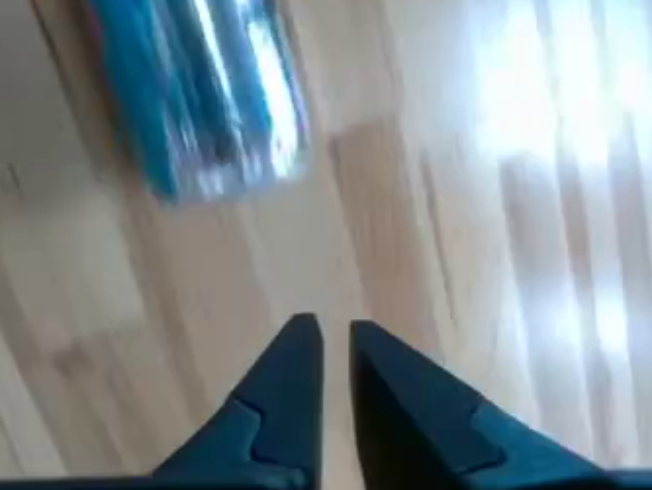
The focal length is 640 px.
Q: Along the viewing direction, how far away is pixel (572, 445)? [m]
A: 0.38m.
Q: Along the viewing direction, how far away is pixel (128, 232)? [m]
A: 0.20m.
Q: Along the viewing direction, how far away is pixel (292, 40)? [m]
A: 0.23m.
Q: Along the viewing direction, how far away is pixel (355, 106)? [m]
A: 0.25m.
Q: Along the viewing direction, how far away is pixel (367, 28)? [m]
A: 0.25m.
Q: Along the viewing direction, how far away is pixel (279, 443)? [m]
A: 0.06m.
